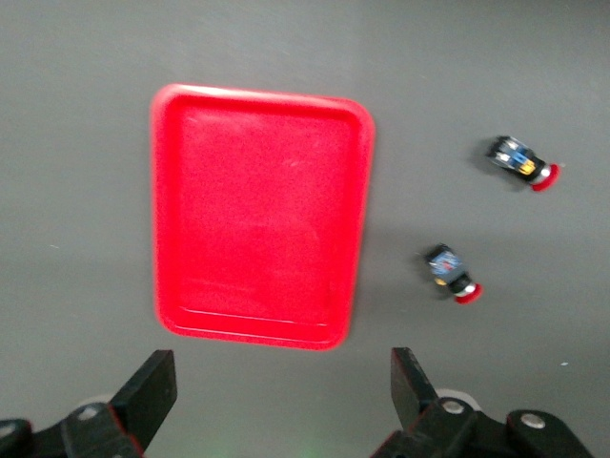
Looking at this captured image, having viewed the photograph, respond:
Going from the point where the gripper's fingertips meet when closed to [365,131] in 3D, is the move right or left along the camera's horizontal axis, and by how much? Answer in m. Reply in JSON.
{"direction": "right", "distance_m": 0.079}

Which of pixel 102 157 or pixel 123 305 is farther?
pixel 123 305

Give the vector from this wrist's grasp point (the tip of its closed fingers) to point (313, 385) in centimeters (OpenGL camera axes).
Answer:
(1.8, -16.9, -39.7)

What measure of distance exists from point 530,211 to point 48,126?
2.100ft

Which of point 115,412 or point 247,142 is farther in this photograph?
point 247,142

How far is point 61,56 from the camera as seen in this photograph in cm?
45.6

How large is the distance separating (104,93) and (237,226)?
0.237 m

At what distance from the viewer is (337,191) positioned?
48.2cm

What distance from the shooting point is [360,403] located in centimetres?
56.5

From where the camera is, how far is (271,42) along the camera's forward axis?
44.1 cm

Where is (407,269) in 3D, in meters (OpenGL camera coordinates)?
(0.137, -0.050, -0.507)

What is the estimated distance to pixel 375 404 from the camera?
1.850 ft

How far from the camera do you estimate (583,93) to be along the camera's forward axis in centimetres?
44.0

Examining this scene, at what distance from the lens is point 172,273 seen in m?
0.514

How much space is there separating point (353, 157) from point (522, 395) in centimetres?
43.7

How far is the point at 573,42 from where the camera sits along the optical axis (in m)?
0.426

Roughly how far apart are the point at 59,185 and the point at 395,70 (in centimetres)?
46.5

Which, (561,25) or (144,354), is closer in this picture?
(561,25)

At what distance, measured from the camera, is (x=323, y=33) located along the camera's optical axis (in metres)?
0.436

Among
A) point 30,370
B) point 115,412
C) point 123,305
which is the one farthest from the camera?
point 30,370

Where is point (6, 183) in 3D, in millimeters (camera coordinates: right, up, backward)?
(-413, 68, -502)

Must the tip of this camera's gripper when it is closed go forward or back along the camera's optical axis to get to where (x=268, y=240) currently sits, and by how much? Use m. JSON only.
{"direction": "forward", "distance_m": 0.340}

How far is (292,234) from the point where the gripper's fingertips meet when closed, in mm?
342

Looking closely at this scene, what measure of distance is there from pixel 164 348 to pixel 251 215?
0.252 meters

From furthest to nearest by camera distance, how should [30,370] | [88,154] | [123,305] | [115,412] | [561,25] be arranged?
1. [30,370]
2. [123,305]
3. [88,154]
4. [561,25]
5. [115,412]

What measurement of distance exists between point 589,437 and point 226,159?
26.60 inches

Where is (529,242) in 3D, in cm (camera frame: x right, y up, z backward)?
(29.6, -1.3, -49.0)
